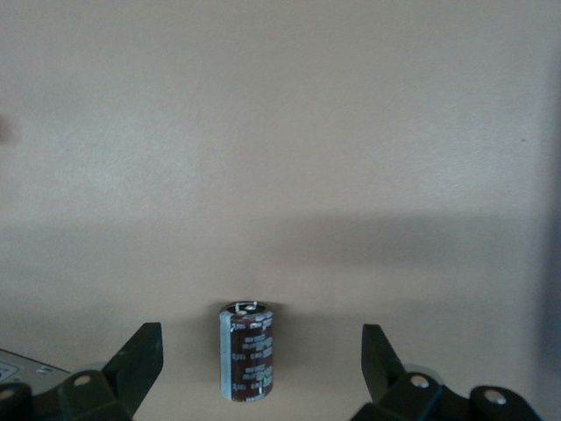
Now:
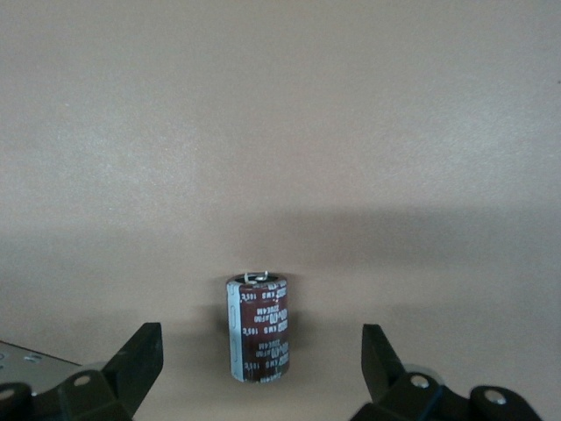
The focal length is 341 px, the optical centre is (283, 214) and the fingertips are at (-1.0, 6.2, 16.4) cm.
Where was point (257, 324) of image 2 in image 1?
[245, 350]
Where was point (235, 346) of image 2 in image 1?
[225, 369]
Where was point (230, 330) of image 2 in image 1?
[222, 354]
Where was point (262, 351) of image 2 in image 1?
[248, 374]
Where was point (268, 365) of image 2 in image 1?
[253, 386]
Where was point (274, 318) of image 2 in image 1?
[260, 346]
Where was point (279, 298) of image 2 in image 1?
[265, 328]
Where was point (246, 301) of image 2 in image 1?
[236, 330]
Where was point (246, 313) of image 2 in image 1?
[236, 341]
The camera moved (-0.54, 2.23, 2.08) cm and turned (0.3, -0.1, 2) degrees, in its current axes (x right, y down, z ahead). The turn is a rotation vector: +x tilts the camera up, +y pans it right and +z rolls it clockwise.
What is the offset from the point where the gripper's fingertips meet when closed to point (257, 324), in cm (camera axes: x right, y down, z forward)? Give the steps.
Same point in image 1: (245, 350)
Lens distortion: small
Without the rotation = (245, 350) rotated by (-0.3, 0.1, -2) degrees = (250, 353)
Shift in y = 353 − 324 = 29 px
Pixels from centre = 353 − 214 = 139 px
Depth = (focal length × move down − pixels from centre × move ahead) / shift = (341 × 2.23 − 139 × 2.08) / 29 = (760.43 − 289.12) / 29 = 471.31 / 29 = 16.3 cm
Right of the camera = (x − centre x) × depth / focal length = (257 − 283) × 16.3 / 341 = -1.2 cm
Down from the camera = (y − centre y) × depth / focal length = (324 − 214) × 16.3 / 341 = 5.3 cm
From the fingertips = (right, down, depth) − fingertips = (-1.2, 5.3, 16.3) − (-1.0, 6.2, 16.4) = (-0.2, -0.9, -0.1) cm
Is that point where the fingertips would close? maybe
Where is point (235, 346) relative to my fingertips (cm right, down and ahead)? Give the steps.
Same point in image 1: (225, 369)
Lens distortion: small
Without the rotation = (225, 369) rotated by (-0.3, 0.1, -2) degrees = (231, 373)
Shift in y = 373 − 346 = 27 px
Pixels from centre = 373 − 214 = 159 px
Depth = (focal length × move down − pixels from centre × move ahead) / shift = (341 × 2.23 − 159 × 2.08) / 27 = (760.43 − 330.72) / 27 = 429.71 / 27 = 15.9 cm
Right of the camera = (x − centre x) × depth / focal length = (235 − 283) × 15.9 / 341 = -2.2 cm
Down from the camera = (y − centre y) × depth / focal length = (346 − 214) × 15.9 / 341 = 6.2 cm
From the fingertips = (right, down, depth) − fingertips = (-2.2, 6.2, 15.9) − (-1.0, 6.2, 16.4) = (-1.2, 0.0, -0.5) cm
Is that point where the fingertips would close? yes
